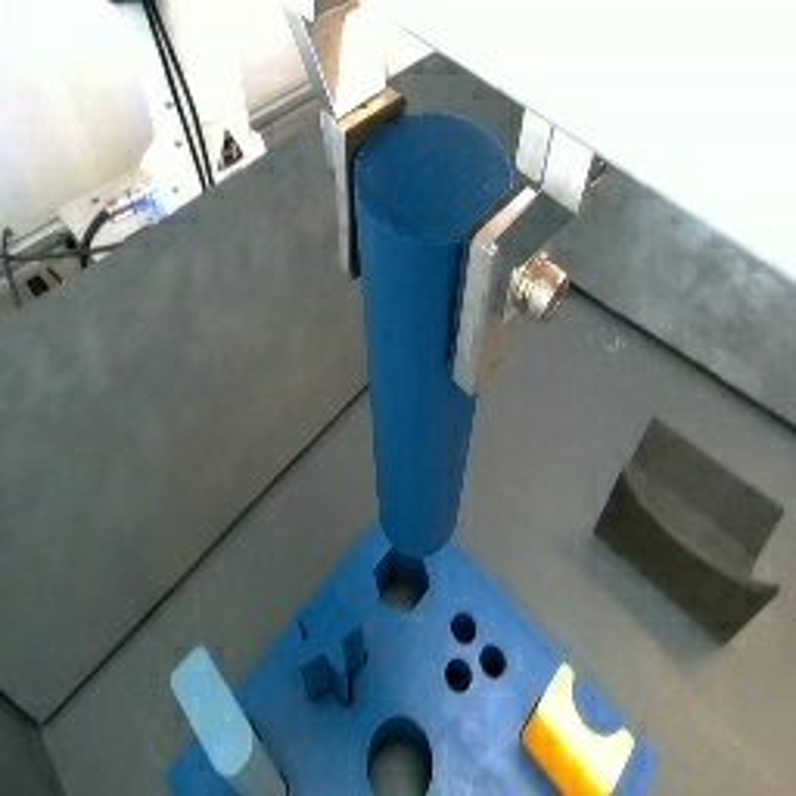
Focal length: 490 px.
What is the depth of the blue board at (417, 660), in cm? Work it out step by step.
Actual span ≈ 21.8 cm
Edge pixels: (259, 660), (564, 660)
Span in the image = 564 - 259 = 305 px
Depth = focal length × actual span / span in the image = 490 × 21.8 / 305 = 35.0 cm
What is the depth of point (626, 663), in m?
0.394
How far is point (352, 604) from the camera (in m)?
0.368
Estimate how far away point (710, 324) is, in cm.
54.5
